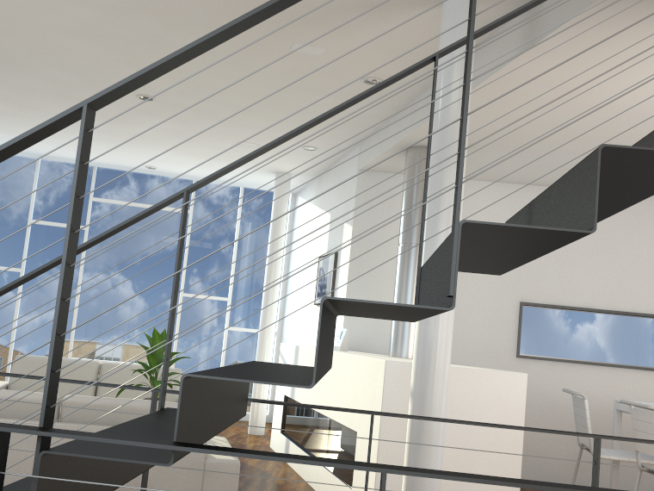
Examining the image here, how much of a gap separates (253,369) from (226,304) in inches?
244

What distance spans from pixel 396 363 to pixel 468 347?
2070mm

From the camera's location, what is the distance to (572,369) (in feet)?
18.2

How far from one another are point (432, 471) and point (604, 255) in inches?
185

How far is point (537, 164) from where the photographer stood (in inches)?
201

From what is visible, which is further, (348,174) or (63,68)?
(348,174)

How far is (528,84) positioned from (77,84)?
295 centimetres

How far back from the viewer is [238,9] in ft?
11.8

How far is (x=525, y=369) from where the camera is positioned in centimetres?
556

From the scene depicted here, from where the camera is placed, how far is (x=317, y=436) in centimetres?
480

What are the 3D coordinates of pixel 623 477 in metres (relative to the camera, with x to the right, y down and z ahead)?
(2.11, 1.65, 5.44)

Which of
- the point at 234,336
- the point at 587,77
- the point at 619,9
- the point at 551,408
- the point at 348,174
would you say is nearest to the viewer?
the point at 619,9

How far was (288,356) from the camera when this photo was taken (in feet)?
19.4

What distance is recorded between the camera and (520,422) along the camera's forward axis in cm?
378

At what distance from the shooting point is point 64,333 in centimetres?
145

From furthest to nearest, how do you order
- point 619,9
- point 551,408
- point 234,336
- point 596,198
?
point 234,336 > point 551,408 > point 619,9 > point 596,198

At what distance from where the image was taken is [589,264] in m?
5.63

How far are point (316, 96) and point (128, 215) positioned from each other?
3.62 m

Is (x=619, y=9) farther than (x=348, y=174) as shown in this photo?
No

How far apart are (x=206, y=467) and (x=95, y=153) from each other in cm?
447

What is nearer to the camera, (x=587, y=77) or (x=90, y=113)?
(x=90, y=113)

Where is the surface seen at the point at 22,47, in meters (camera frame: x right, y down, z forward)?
(-1.76, -1.14, 4.39)

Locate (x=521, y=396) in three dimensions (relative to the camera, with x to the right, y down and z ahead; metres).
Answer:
(0.97, 0.75, 3.80)
